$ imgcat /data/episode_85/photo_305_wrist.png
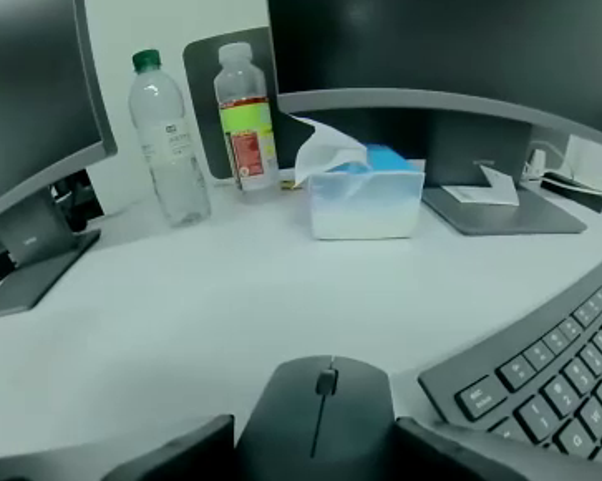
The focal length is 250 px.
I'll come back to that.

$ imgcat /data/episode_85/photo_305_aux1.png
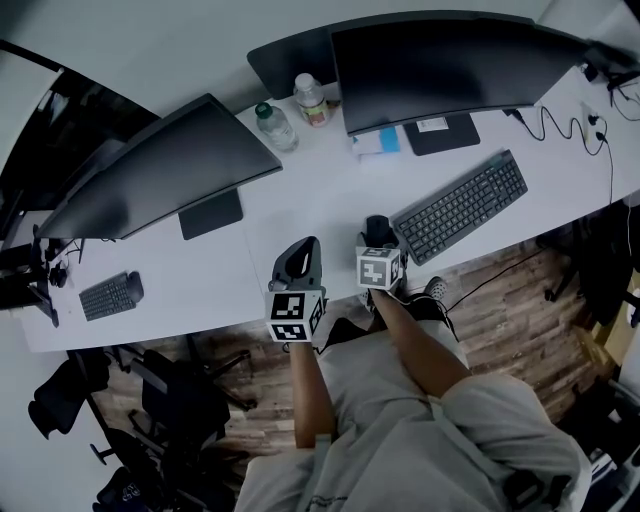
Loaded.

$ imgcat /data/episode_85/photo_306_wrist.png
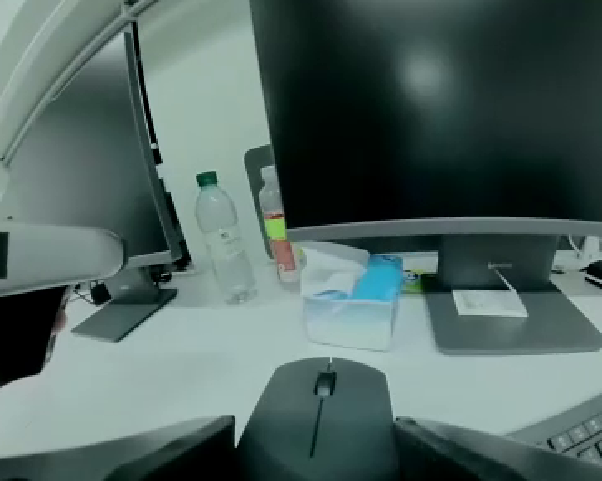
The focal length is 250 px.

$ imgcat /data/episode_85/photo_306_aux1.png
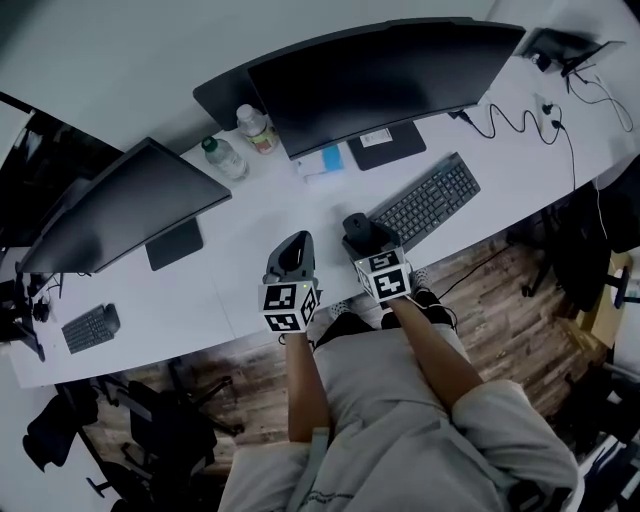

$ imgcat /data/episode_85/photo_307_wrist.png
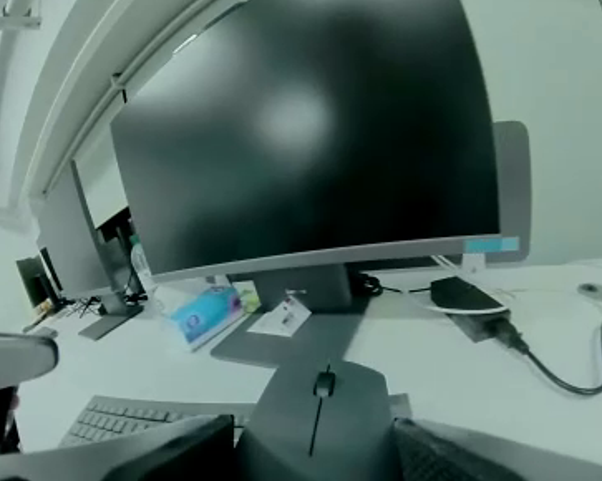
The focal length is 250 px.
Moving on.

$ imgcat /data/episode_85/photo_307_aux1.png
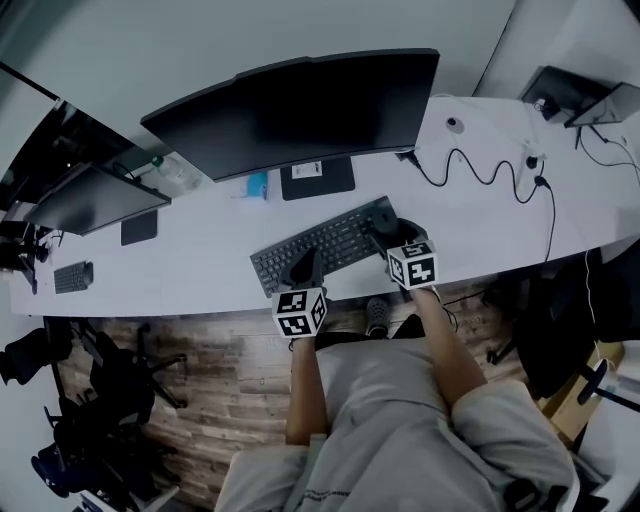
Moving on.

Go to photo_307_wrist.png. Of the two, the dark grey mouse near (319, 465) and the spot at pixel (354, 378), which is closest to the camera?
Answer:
the dark grey mouse near (319, 465)
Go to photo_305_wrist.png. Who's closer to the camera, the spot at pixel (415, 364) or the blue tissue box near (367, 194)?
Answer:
the spot at pixel (415, 364)
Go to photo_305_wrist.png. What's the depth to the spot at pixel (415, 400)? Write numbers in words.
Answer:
ten centimetres
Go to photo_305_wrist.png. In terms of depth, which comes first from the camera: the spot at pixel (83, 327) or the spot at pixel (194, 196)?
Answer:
the spot at pixel (83, 327)
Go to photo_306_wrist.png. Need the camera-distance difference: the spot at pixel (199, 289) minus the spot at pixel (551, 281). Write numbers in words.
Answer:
twenty-three centimetres
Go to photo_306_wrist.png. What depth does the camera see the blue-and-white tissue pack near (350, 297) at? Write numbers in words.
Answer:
twenty-five centimetres
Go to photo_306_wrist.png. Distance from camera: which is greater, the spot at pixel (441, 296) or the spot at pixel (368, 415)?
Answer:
the spot at pixel (441, 296)
